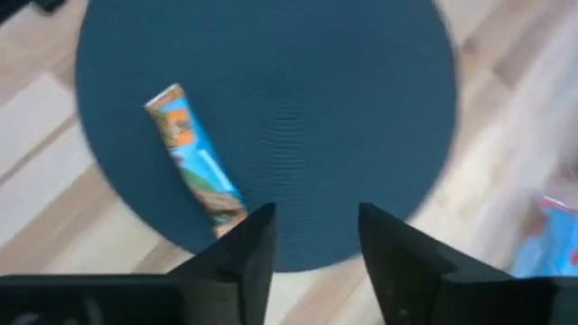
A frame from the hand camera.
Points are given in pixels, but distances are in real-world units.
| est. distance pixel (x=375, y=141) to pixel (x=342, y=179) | 5.3 cm |
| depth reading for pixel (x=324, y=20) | 30.6 cm |
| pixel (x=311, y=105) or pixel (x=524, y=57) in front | pixel (x=311, y=105) |
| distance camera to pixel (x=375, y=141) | 30.0 cm |
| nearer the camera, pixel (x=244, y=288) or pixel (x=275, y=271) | pixel (x=244, y=288) |
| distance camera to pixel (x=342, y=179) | 29.1 cm |
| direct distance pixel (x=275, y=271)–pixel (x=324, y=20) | 25.7 cm |
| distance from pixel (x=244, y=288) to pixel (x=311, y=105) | 24.9 cm |
